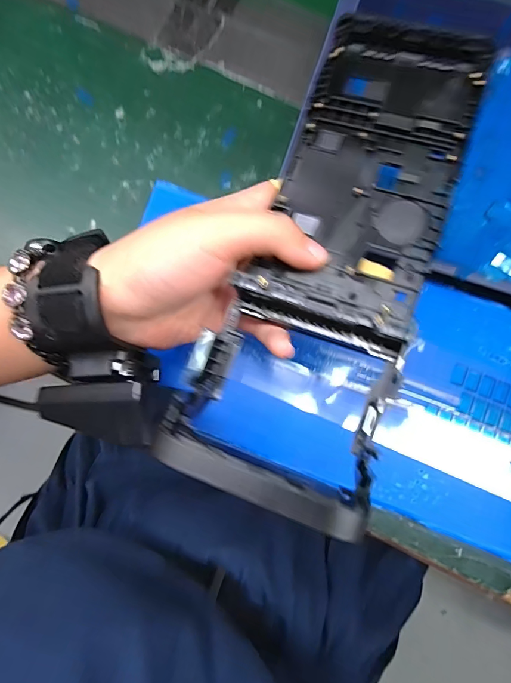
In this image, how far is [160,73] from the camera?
11.99 inches

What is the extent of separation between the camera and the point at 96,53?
30.8 cm

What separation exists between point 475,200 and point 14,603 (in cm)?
34.8

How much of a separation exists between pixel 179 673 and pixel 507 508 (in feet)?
0.677

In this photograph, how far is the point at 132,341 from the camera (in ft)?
0.609

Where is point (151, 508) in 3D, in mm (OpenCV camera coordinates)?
(-88, 140, 334)

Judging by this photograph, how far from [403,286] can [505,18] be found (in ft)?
0.921

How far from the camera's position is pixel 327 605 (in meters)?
0.340

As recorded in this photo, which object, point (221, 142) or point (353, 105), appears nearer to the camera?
point (353, 105)

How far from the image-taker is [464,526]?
0.804ft

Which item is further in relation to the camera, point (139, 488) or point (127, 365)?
point (139, 488)

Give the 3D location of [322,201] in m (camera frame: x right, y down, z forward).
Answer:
(0.031, -0.064, 0.181)

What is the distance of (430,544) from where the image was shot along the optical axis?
251 millimetres

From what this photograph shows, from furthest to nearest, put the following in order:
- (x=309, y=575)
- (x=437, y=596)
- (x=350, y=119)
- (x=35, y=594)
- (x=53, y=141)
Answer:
(x=437, y=596) > (x=309, y=575) > (x=53, y=141) > (x=350, y=119) > (x=35, y=594)

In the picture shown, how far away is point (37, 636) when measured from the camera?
15.1cm

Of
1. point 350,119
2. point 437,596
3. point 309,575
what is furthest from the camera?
point 437,596

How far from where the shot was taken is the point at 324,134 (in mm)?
184

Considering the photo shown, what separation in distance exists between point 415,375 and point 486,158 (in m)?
0.172

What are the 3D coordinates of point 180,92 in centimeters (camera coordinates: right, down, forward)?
(-5.8, -19.2, 30.2)

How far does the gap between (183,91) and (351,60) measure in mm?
164

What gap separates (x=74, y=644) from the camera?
0.155m

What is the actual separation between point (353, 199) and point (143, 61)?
0.239 m

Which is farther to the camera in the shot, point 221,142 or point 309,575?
point 309,575
